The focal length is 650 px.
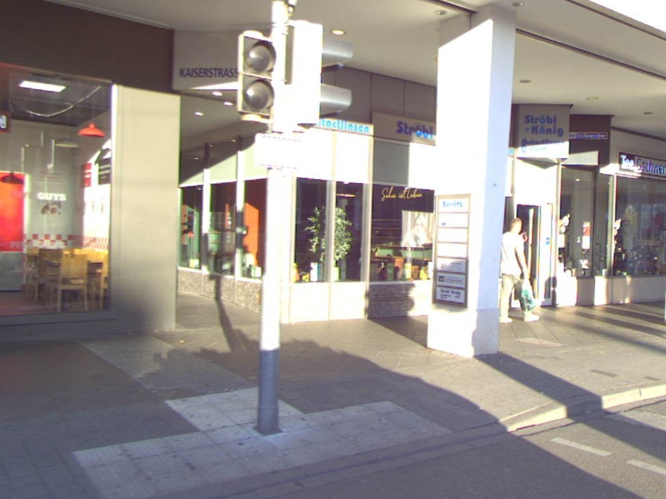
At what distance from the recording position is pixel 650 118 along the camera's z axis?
47.1 feet

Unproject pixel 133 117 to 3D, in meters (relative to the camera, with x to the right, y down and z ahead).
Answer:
(-2.66, -1.71, 8.95)

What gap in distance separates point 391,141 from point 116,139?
469 centimetres

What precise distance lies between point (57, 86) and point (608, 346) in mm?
9061

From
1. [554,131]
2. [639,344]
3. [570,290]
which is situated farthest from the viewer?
[570,290]

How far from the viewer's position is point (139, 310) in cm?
911

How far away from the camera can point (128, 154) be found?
8.95 meters

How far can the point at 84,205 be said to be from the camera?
12.6m

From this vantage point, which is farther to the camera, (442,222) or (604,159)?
(604,159)

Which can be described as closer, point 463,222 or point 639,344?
point 463,222

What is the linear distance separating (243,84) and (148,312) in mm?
5169

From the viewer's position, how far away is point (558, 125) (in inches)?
511

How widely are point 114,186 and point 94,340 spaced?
198 centimetres

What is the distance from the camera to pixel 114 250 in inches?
349

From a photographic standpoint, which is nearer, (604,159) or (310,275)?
(310,275)

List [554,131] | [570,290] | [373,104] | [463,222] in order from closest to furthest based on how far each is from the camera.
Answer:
[463,222] → [373,104] → [554,131] → [570,290]

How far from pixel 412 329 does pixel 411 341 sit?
1096 mm

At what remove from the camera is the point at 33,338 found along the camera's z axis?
8.36 metres

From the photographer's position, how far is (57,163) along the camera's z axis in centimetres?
1294

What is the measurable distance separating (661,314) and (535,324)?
3.64 meters

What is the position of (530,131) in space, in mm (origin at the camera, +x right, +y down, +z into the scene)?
(4071, -2334, 13079)

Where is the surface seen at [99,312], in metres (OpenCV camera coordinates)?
(-3.03, 0.79, 8.79)

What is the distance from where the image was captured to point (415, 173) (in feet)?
38.5
